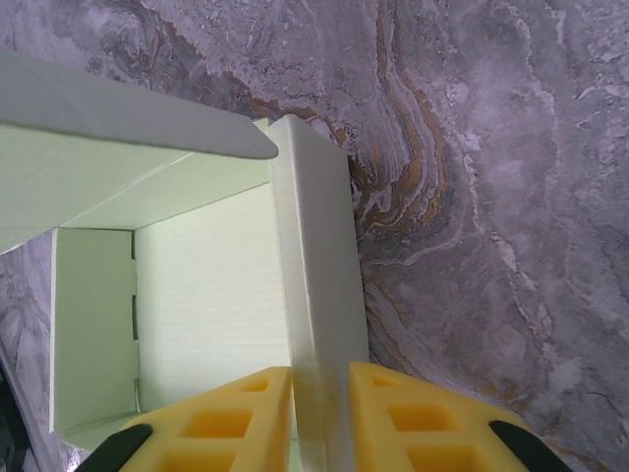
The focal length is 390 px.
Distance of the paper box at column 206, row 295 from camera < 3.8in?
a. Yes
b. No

b

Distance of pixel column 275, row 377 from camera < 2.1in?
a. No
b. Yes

a

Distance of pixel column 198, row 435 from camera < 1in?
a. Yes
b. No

b

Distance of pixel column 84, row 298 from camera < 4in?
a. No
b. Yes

a

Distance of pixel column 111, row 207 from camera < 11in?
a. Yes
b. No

a

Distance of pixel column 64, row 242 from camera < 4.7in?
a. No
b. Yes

a

